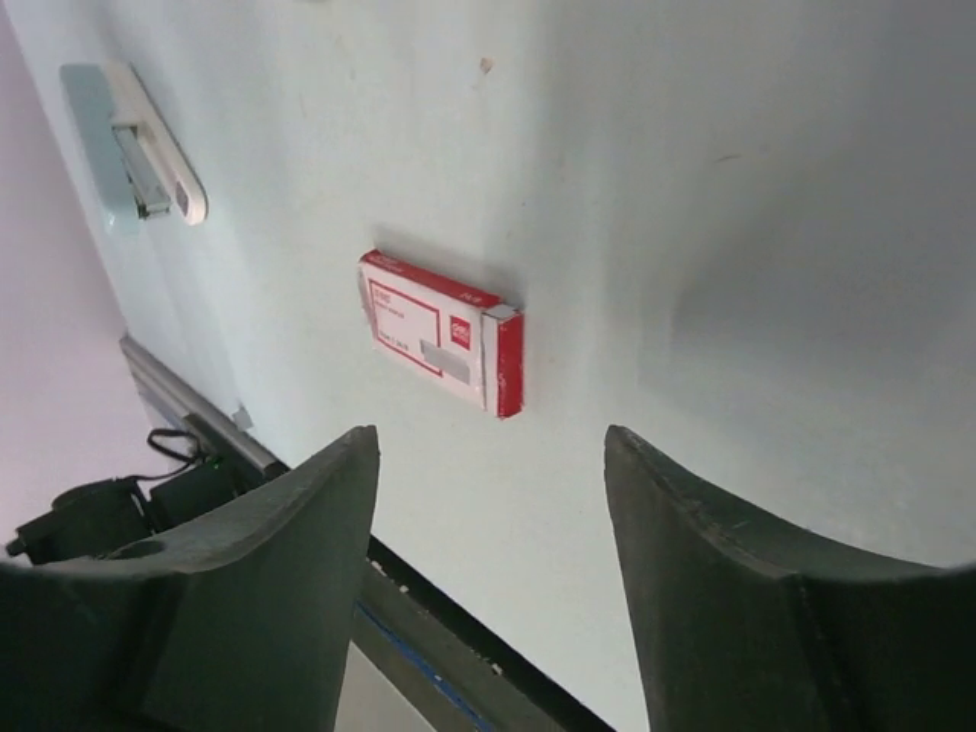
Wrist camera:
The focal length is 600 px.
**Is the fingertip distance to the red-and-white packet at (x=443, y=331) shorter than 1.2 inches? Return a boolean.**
False

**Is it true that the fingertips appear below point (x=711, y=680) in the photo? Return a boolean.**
False.

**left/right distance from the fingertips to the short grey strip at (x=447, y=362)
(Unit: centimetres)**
Probably 1.5 centimetres left.

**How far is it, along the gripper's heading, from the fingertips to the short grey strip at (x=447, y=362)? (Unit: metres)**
Still 0.050 metres.

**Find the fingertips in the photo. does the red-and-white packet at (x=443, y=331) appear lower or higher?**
In the photo, the red-and-white packet at (x=443, y=331) appears higher than the fingertips.

